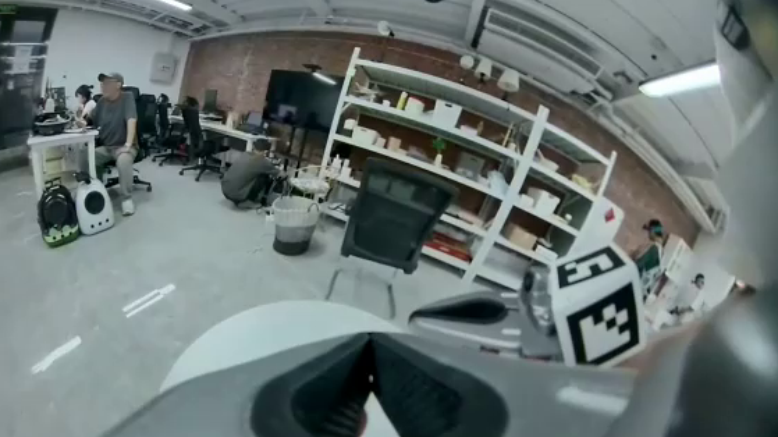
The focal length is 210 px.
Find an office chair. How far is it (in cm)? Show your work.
Pixel: (389, 226)
Edge pixels: (349, 213), (421, 250)
Apparent size = sqrt((421 - 349)^2 + (250 - 213)^2) = 81 px
Real size ≈ 45.0 cm
Depth = focal length * real size / apparent size = 210 * 45.0 / 81 = 116.7 cm
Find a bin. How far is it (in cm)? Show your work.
Pixel: (291, 226)
Edge pixels: (274, 224), (316, 224)
Apparent size = 316 - 274 = 42 px
Real size ≈ 32.1 cm
Depth = focal length * real size / apparent size = 210 * 32.1 / 42 = 160.5 cm
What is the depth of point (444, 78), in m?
2.049
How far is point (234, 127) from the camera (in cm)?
266.1
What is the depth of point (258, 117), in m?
2.487
